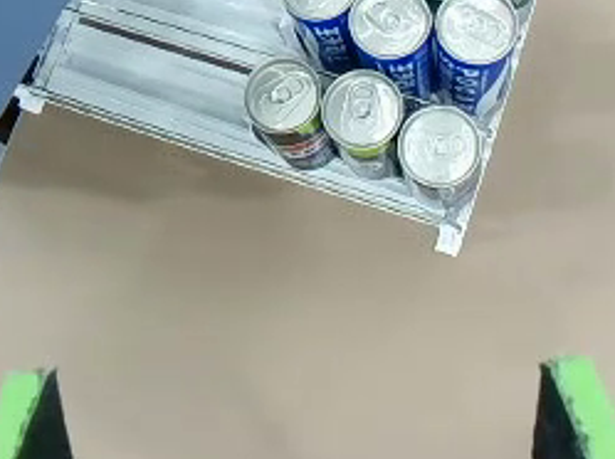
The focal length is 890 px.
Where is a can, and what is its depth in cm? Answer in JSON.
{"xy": [285, 87], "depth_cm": 56.7}
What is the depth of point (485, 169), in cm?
65.8
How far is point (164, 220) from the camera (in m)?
0.69
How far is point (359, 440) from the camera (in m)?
0.62
